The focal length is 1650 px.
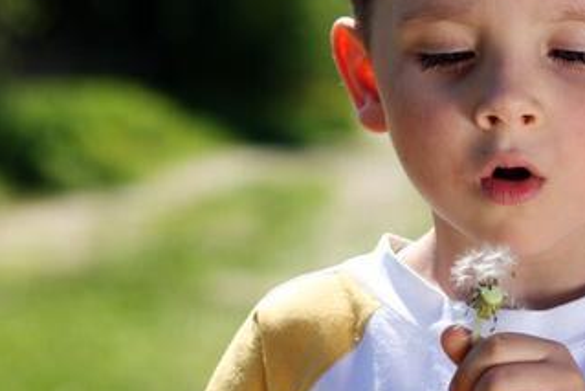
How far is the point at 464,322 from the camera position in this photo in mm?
1555

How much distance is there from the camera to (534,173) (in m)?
1.52

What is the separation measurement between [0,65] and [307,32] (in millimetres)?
8265

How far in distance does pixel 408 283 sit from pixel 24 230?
33.8ft

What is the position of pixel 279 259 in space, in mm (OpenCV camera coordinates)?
(-77, 388, 10000)

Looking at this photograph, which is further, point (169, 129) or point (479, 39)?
point (169, 129)

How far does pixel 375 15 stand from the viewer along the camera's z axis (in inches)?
65.0

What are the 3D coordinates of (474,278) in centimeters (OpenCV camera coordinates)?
(15, 7, 141)

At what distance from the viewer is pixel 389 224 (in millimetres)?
11948

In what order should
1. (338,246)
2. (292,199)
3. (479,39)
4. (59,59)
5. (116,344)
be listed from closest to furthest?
1. (479,39)
2. (116,344)
3. (338,246)
4. (292,199)
5. (59,59)

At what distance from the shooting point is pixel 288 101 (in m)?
26.8

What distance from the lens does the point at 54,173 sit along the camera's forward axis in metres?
14.4

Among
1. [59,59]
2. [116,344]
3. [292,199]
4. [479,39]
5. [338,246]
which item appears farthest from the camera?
[59,59]

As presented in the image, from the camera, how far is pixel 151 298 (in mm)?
8492

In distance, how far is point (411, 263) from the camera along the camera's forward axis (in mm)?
1733

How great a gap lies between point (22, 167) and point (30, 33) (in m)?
8.37

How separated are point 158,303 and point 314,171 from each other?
927 cm

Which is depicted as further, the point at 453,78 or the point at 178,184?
the point at 178,184

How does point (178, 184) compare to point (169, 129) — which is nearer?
point (178, 184)

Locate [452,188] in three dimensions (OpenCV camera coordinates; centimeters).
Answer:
(15, -1, 154)

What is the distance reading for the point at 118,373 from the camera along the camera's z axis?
662 centimetres

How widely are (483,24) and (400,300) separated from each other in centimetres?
32

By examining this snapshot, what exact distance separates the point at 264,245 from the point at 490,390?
30.7 ft
